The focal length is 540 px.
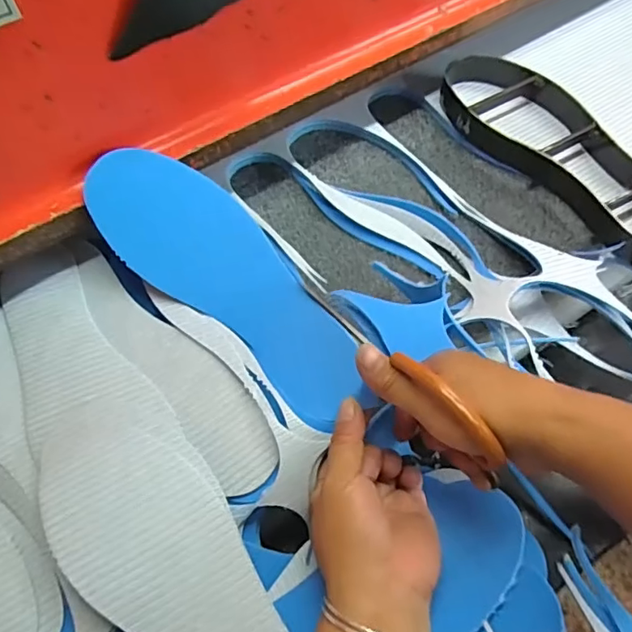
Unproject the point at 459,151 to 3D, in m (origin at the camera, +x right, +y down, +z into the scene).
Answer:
(0.145, -0.167, 0.551)

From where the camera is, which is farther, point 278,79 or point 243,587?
point 278,79

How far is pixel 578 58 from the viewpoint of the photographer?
2.025 feet

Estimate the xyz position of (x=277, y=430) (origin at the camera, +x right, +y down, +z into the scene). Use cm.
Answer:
(-2.6, 7.6, 36.1)

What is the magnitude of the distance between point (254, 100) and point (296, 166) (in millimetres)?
85

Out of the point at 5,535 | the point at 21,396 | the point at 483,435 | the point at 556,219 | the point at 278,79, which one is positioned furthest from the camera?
the point at 556,219

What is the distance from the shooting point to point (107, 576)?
0.329 metres

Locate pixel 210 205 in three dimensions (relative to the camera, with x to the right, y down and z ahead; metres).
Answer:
(-0.083, -0.087, 0.427)

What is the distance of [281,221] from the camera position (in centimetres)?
50.6

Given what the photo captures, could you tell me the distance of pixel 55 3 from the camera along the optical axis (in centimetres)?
32.0

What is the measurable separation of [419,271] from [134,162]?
25.0cm

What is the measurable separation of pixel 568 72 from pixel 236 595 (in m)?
0.631

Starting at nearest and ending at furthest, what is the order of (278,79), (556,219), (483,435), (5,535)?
(483,435), (5,535), (278,79), (556,219)

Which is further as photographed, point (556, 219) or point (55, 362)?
point (556, 219)

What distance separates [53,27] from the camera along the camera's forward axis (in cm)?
32.7

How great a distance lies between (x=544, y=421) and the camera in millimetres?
282

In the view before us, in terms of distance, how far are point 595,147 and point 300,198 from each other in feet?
0.936

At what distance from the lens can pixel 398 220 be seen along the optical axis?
0.490m

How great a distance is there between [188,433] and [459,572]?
0.204 meters

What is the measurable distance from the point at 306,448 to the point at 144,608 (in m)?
0.135

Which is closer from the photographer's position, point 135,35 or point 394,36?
point 135,35

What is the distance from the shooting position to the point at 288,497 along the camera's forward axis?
1.174 feet

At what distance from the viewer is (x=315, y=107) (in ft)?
1.567
